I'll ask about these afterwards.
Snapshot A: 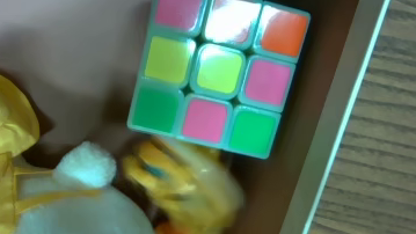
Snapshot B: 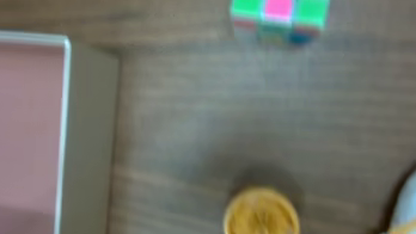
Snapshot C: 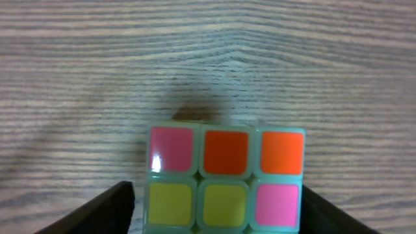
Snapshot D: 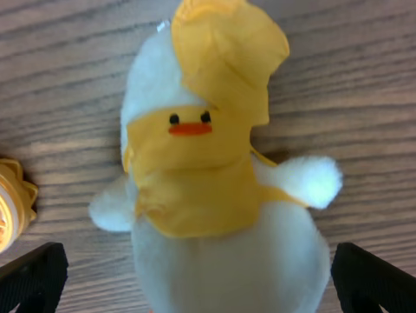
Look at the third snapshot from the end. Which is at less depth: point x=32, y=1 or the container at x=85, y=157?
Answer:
container at x=85, y=157
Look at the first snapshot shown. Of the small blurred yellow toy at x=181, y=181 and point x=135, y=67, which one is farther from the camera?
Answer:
point x=135, y=67
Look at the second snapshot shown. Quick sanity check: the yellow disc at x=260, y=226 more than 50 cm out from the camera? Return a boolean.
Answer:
false
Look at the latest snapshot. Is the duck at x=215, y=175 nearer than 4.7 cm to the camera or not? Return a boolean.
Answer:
false
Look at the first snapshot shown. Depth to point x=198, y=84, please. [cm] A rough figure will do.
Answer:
14
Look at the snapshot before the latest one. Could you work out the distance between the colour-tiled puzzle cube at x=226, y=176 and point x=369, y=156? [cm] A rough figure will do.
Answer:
11
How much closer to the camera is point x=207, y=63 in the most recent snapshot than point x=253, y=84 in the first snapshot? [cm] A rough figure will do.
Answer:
5
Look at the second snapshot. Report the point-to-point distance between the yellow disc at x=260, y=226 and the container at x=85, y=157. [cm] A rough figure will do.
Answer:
13
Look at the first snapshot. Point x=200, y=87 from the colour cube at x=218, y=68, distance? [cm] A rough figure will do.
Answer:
1
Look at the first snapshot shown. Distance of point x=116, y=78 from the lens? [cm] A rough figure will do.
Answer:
19
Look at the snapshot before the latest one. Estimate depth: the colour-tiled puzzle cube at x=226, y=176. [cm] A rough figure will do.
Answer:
7
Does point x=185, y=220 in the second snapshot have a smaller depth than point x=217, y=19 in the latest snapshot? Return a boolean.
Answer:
false
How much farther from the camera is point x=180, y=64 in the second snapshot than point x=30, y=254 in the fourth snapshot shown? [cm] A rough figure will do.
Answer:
21
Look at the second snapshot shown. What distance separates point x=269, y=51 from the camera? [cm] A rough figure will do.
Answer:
29
